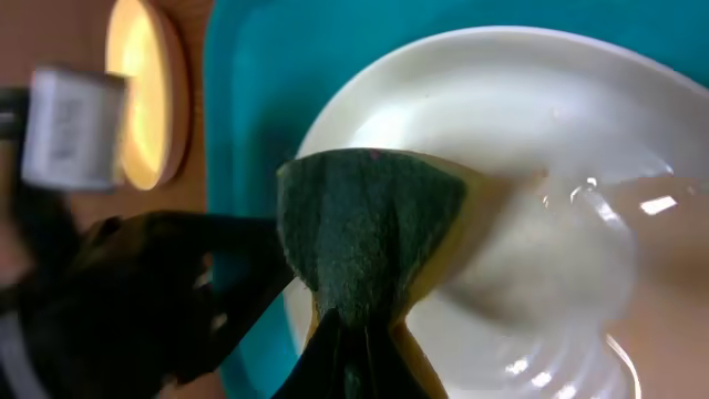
Operator: The white label at x=67, y=126 or the green-and-yellow sponge at x=371, y=226: which one is farther away from the camera?
Robot: white label
Operator: What's the range from the camera to the surface at x=691, y=140 (centimetres)? Just the number.
Robot: 9
Operator: Report the depth value at the surface at x=633, y=239. I need it in centimetres. Just the number.
Robot: 10
Operator: Okay, the surface at x=472, y=141 versus the surface at x=219, y=225: which one's closer to the camera?
Robot: surface at x=472, y=141
Operator: Would you say the surface at x=86, y=153 lies more than 8 centimeters from where the camera is? Return a boolean.
Robot: True
Operator: Which lies at a shorter distance from the camera: the surface at x=603, y=173 or the surface at x=432, y=115?
Robot: surface at x=603, y=173
